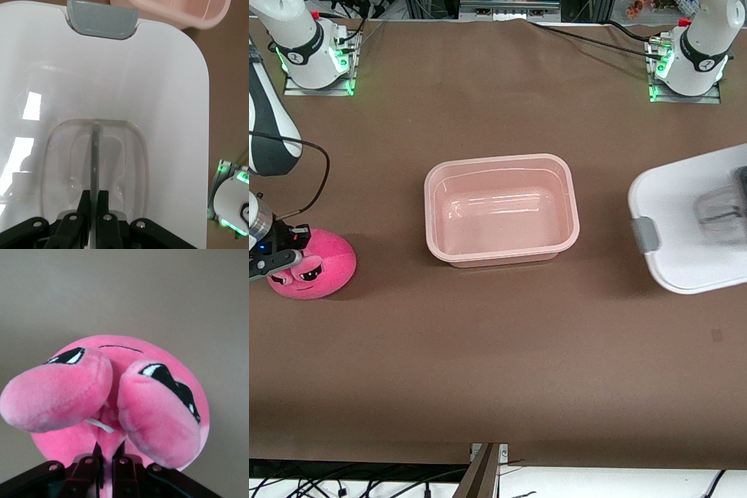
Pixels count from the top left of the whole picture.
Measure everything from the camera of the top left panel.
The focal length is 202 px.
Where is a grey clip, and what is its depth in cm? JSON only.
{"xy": [102, 19], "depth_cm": 17.8}
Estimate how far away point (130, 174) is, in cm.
20.3
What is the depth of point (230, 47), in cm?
56.5
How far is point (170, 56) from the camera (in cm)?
19.5
